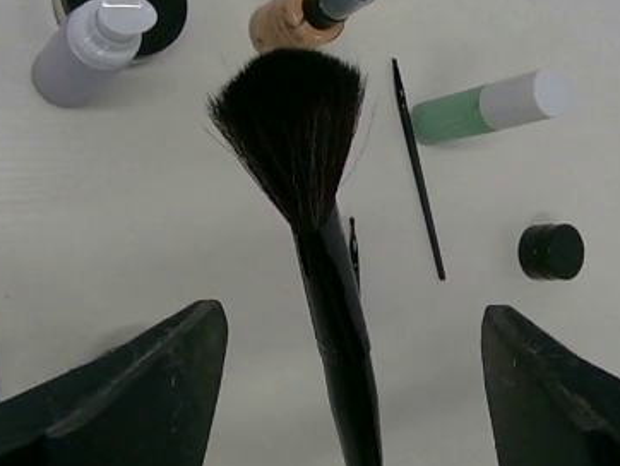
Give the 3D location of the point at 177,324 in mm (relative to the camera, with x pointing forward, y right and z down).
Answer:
(129, -25, 17)

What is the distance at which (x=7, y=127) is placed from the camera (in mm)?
341

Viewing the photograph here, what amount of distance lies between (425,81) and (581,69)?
0.186 m

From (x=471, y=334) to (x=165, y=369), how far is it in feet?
1.348

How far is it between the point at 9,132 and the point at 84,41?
0.087 m

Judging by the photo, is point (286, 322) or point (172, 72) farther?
point (286, 322)

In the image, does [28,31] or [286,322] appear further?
[286,322]

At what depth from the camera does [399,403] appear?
45.8 centimetres

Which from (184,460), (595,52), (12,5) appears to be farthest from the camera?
(595,52)

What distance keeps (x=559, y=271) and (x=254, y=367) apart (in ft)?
0.834

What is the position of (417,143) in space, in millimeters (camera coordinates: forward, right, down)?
(474, 77, -64)

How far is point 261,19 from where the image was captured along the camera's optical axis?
0.396 meters

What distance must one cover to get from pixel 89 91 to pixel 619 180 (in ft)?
1.555

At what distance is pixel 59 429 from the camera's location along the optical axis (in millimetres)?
82

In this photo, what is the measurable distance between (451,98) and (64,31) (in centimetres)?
24.4

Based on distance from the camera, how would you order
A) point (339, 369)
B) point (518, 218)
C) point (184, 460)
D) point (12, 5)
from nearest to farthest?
point (184, 460) < point (339, 369) < point (12, 5) < point (518, 218)

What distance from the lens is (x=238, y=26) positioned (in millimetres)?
406

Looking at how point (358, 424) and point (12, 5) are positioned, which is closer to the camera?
point (358, 424)

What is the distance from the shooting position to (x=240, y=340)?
1.312ft

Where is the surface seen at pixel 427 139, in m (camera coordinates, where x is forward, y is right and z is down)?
(0.465, 0.083, -0.065)

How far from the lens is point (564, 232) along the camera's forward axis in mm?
508

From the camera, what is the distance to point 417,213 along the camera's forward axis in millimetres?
472

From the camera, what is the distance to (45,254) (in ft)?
1.141
